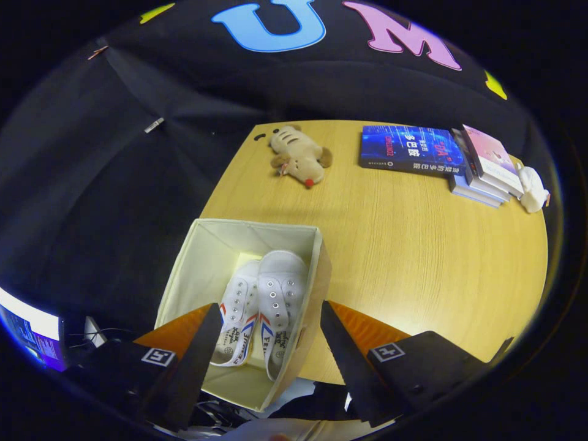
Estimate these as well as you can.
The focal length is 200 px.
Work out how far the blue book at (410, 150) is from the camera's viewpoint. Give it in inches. ~16.0 inches
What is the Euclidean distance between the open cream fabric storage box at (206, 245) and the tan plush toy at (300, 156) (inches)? ~12.6 inches
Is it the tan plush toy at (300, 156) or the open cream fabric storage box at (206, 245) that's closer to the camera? the open cream fabric storage box
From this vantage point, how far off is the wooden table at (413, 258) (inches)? ~12.9 inches
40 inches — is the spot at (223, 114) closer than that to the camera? yes
